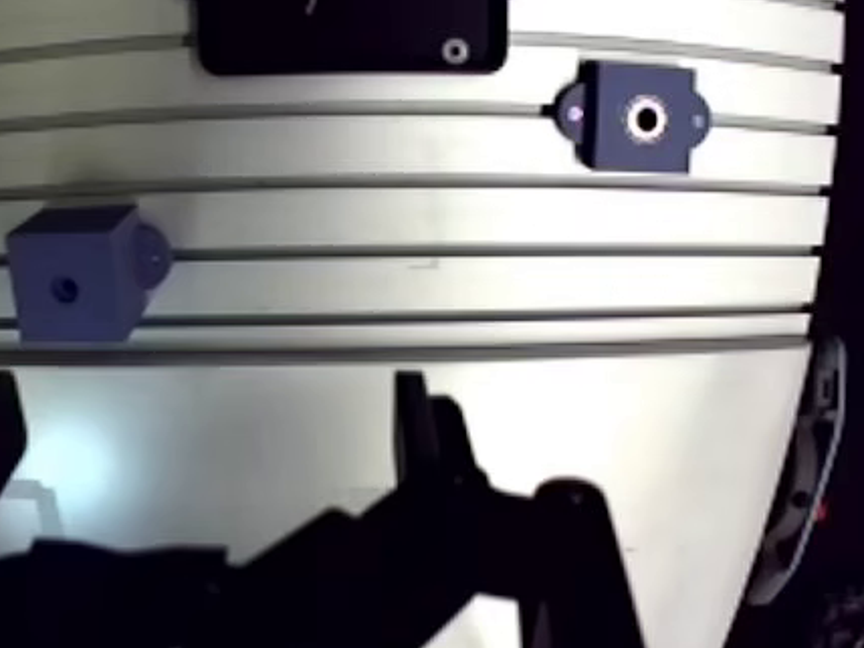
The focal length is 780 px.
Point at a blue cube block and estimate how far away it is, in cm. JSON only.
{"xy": [87, 251], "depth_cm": 46.4}
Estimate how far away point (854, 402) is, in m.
1.703
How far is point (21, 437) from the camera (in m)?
0.166
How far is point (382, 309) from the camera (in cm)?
55.7
